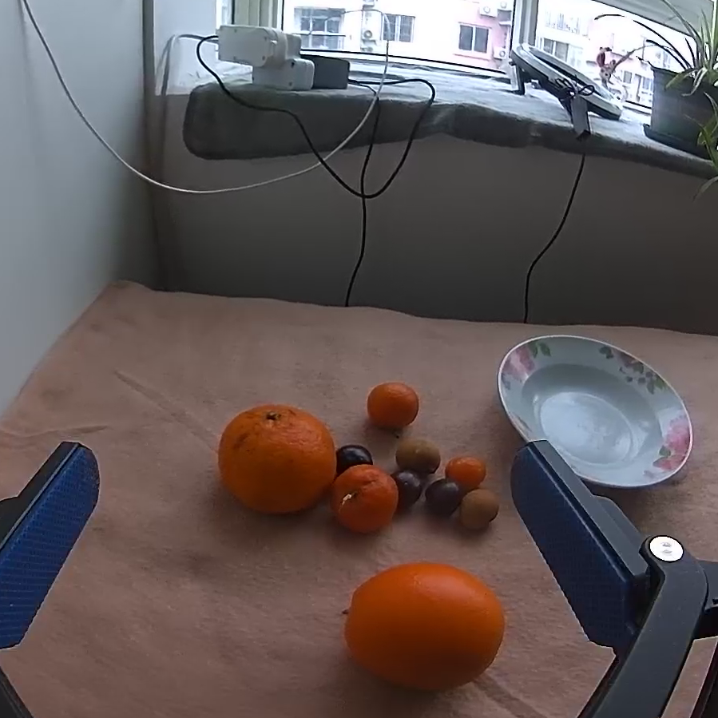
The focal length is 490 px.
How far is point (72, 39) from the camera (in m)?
0.361
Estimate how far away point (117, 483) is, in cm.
29.4
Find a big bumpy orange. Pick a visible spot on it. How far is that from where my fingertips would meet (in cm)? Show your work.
Where the fingertips would meet: at (304, 429), depth ≈ 13.1 cm
Big bumpy orange: at (276, 457), depth ≈ 27.0 cm
Forward = object depth − fingertip depth = 27.0 − 13.1 = 13.9 cm
Right of the fingertips ≈ -1.6 cm
Down from the fingertips ≈ 5.4 cm
Total distance = √(forward² + right² + down²) = √(13.9² + (-1.6)² + 5.4²) = 15.0 cm
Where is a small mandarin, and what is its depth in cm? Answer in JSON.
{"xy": [364, 497], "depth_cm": 26.7}
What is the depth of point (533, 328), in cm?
48.3
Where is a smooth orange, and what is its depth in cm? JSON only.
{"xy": [424, 624], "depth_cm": 17.2}
